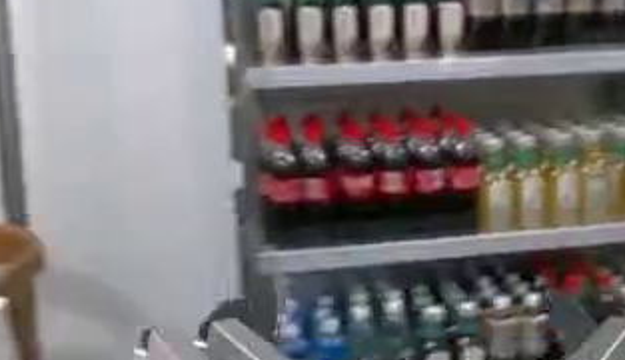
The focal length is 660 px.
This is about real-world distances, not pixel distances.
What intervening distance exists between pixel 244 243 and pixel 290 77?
319 millimetres

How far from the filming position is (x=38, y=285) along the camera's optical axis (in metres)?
1.873

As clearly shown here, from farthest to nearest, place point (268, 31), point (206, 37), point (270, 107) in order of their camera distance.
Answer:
point (206, 37) → point (270, 107) → point (268, 31)

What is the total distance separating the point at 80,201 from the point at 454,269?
1007 mm

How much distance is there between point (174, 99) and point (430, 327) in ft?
2.999

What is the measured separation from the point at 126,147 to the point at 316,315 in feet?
2.480

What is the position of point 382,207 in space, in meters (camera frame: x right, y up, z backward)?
(0.146, -0.054, -1.349)

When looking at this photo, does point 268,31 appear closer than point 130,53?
Yes

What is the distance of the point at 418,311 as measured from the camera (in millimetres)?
1394

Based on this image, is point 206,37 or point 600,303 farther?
point 206,37

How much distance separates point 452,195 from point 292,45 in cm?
44.2

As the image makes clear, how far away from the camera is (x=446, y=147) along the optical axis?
1.312 meters

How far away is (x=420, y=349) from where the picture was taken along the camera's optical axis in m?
1.369

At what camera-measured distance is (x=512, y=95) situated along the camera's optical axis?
5.371ft

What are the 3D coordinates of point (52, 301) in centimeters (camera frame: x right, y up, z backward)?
(-69.8, -32.4, -187.9)

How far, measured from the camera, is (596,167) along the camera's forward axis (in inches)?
52.10

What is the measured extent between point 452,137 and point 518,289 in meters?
0.374

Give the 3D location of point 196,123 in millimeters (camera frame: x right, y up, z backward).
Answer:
(-306, 155, -1803)

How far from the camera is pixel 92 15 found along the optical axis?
1769mm

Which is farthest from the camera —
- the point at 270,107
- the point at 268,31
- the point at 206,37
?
the point at 206,37

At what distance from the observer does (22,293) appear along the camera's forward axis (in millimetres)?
1344

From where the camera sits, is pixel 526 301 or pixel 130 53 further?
pixel 130 53

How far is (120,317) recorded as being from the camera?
6.199ft
